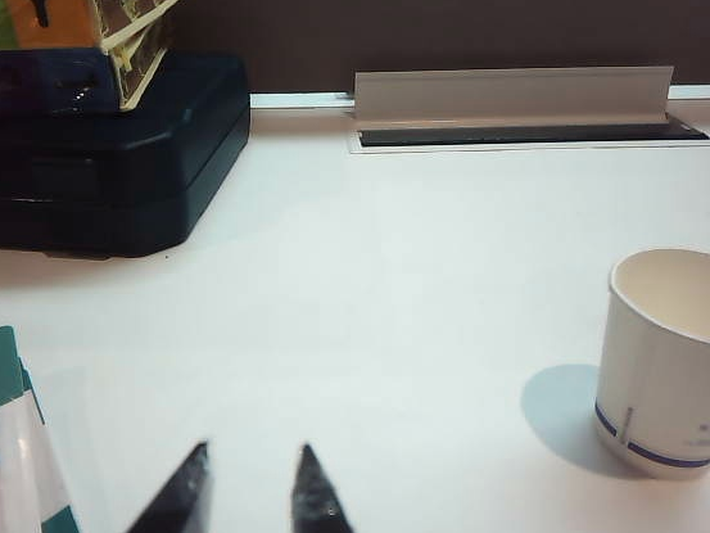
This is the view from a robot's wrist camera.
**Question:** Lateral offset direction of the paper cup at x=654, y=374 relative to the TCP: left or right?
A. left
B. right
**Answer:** B

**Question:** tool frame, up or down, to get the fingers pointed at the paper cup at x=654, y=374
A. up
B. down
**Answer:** B

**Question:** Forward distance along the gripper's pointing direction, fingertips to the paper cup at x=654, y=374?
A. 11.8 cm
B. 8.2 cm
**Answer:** A

